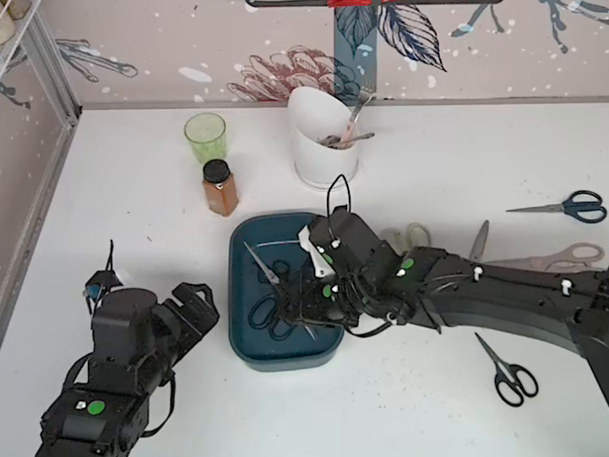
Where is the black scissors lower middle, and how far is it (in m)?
(284, 315), 0.845 m
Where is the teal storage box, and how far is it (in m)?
(260, 246), 1.006 m
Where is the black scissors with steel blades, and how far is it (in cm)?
(481, 242), 102.4 cm
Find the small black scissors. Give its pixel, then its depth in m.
(283, 312), 0.846 m
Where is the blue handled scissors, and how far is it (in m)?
(587, 205), 1.067 m
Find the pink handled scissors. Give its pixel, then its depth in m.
(573, 257), 1.000 m
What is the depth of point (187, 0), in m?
1.108
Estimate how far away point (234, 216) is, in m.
1.068
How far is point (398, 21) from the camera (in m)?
1.159
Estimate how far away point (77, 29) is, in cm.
114.2
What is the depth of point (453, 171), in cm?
113.2
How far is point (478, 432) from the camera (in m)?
0.835
